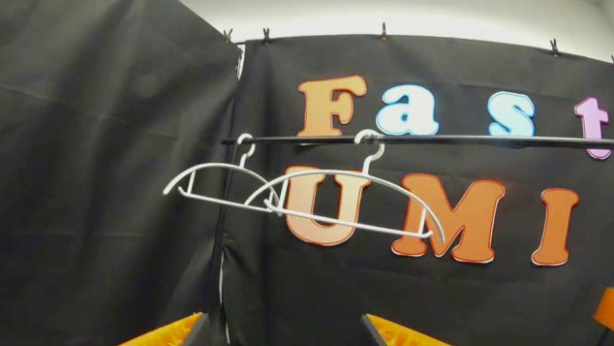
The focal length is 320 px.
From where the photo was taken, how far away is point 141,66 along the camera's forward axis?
85.5 cm

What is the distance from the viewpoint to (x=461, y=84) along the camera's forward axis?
0.98m

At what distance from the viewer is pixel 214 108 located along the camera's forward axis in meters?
1.17

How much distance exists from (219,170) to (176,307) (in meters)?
0.62

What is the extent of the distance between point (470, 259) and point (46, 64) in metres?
1.41

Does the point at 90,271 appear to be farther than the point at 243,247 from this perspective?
No

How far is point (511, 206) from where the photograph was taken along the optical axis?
2.899ft

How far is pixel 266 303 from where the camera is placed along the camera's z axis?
3.452ft

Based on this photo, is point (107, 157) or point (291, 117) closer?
point (107, 157)

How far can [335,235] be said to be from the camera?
1.01 meters

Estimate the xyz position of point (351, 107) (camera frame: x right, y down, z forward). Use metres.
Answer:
(0.162, -0.272, 1.097)

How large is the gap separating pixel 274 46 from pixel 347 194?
0.82m

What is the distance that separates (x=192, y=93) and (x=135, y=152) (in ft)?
1.23

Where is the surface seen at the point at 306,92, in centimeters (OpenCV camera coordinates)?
(0.1, -35.6, 117.0)

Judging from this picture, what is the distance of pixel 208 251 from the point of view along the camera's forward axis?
110.4 centimetres

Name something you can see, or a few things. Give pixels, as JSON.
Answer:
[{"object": "black rail", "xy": [445, 140]}]

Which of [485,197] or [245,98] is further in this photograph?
[245,98]

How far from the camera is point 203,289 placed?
1.03 metres
